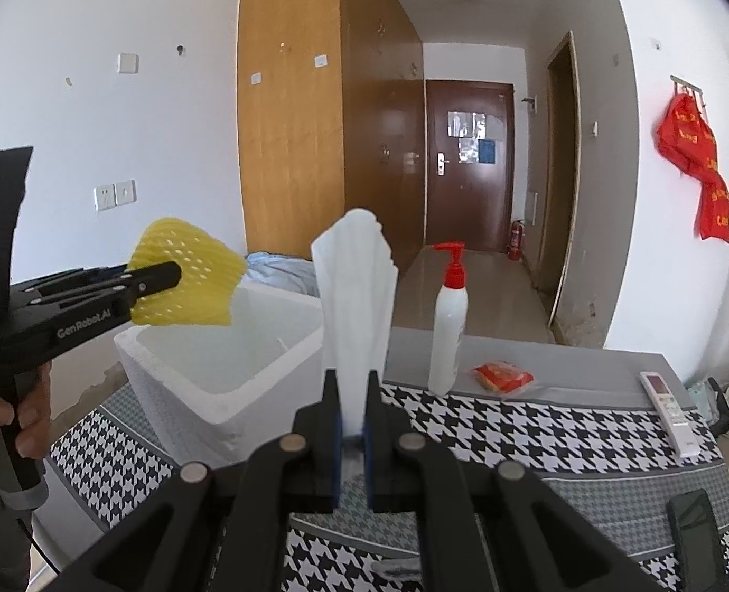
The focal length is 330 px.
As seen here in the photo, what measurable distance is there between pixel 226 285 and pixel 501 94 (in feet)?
12.678

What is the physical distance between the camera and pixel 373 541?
22.6cm

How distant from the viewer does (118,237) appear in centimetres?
91.9

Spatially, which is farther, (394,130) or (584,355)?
(394,130)

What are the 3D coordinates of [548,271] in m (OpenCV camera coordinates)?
(1.592, -0.208, 2.470)

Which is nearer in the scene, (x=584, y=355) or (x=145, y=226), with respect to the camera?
(x=584, y=355)

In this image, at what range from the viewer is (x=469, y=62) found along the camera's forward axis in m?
2.840

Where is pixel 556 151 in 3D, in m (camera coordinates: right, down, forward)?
(1.555, -1.154, 2.077)

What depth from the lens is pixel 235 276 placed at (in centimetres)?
22.4

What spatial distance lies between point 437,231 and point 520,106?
1848 millimetres

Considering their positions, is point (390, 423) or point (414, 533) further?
point (414, 533)

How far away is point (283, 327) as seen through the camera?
331 mm

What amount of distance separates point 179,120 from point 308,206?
737 millimetres

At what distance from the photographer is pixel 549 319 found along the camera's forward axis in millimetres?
1988

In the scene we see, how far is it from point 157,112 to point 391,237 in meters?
1.711

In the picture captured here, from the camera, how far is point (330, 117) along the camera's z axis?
4.163ft

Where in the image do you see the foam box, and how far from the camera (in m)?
(223, 359), 0.342 m

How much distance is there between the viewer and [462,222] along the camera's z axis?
3.640m
